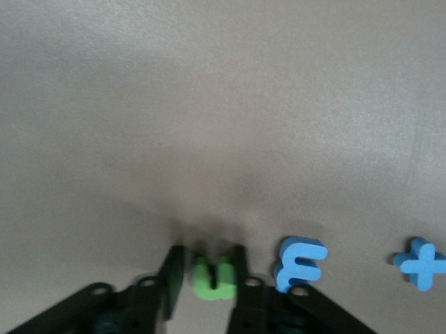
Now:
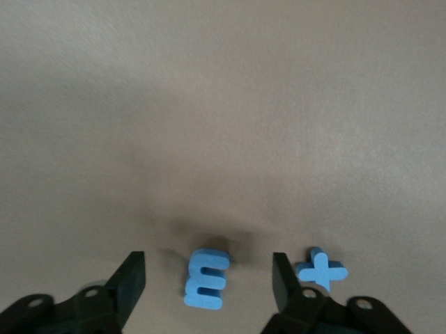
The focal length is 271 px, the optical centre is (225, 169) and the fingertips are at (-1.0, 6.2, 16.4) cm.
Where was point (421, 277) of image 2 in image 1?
out of view
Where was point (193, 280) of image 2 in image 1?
[286, 270]
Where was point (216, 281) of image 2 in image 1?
[310, 272]
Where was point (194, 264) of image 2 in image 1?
[289, 254]
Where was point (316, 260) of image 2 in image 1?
[421, 251]
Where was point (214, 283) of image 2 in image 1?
[308, 273]
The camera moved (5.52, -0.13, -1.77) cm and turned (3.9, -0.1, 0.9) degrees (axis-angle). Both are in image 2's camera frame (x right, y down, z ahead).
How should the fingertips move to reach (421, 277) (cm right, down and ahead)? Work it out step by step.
Same point in image 1: out of view, so can't triangulate
Depth by eye ≈ 17.2 cm
Right of the camera ≈ 12.6 cm
Down from the camera ≈ 6.9 cm
Offset = (right, down, depth) - fingertips = (12.6, 6.9, 17.2) - (-1.0, 6.2, 16.4) = (13.6, 0.7, 0.8) cm
Between the fingers? no
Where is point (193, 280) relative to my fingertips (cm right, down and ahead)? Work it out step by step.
Same point in image 1: (286, 270)
Lens distortion: small
Without the rotation = (286, 270) rotated by (-3.9, 0.1, -0.9) degrees = (290, 291)
Disparity in x = 290 - 193 = 97 px
Pixels from centre = 290 - 225 = 65 px
Depth = (focal length * move right - pixels from centre * move ahead) / disparity = (271 * 5.52 - 65 * (-1.77)) / 97 = (1495.92 - (-115.05)) / 97 = 1610.97 / 97 = 16.6 cm
Right of the camera = (x - centre x) * depth / focal length = (193 - 225) * 16.6 / 271 = -2.0 cm
Down from the camera = (y - centre y) * depth / focal length = (280 - 169) * 16.6 / 271 = 6.8 cm
Offset = (right, down, depth) - fingertips = (-2.0, 6.8, 16.6) - (-1.0, 6.2, 16.4) = (-1.0, 0.6, 0.2) cm
Between the fingers? yes
